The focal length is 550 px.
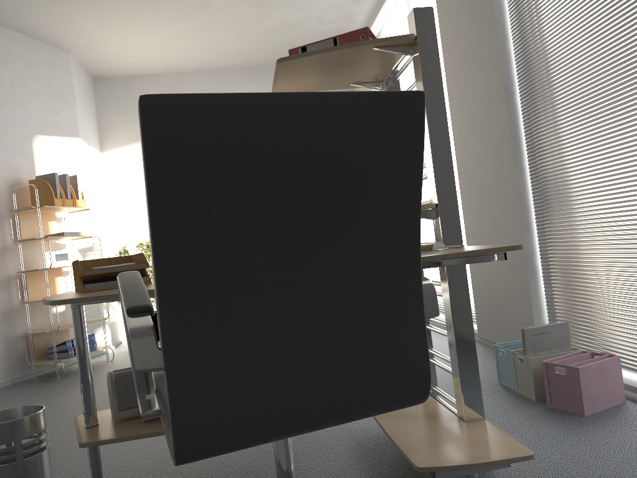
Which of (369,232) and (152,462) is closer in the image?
(369,232)

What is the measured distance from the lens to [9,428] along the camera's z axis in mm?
1719

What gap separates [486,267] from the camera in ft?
11.7

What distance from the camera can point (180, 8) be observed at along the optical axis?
15.8 feet

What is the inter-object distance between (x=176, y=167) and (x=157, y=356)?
1.00 ft

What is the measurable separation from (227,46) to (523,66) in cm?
367

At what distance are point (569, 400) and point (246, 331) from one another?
1.80m

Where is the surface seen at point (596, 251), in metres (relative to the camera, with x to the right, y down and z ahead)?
(1.28, 0.06, 2.54)

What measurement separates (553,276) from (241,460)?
185cm

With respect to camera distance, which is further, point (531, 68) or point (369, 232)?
point (531, 68)

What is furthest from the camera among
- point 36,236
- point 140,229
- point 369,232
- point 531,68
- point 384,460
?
point 140,229

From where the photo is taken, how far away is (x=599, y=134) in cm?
243

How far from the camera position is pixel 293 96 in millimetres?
882

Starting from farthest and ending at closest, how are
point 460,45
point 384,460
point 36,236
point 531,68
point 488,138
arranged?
point 36,236
point 460,45
point 488,138
point 531,68
point 384,460

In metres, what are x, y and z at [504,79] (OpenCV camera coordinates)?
(1.04, -0.88, 3.07)

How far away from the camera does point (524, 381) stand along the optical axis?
250cm

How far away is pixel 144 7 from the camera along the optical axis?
470cm

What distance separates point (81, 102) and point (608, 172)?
5072mm

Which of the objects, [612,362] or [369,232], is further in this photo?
[612,362]

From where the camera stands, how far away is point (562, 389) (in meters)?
2.25

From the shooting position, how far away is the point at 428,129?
74.5 inches

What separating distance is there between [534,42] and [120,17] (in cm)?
360

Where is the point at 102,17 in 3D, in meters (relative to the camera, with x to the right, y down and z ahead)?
(-1.87, -1.92, 4.79)
